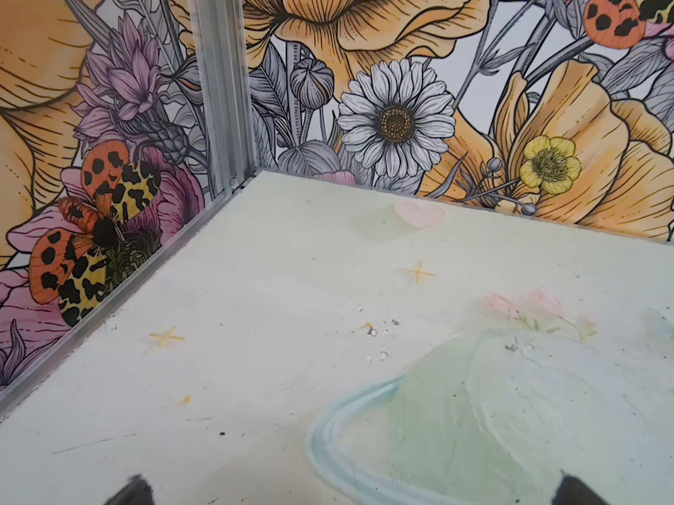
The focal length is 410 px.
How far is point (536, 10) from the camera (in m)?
0.361
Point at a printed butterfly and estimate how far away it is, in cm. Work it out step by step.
Position in the image: (70, 262)
Edge pixels: (58, 301), (130, 159)
Span in the image = √((130 − 58)² + (301 − 159)²) = 159 px
True span ≈ 12.7 cm
Distance from the camera = focal length × true span ÷ span in the image = 410 × 12.7 ÷ 159 = 32.7 cm
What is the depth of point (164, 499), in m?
0.196
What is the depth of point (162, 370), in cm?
25.3
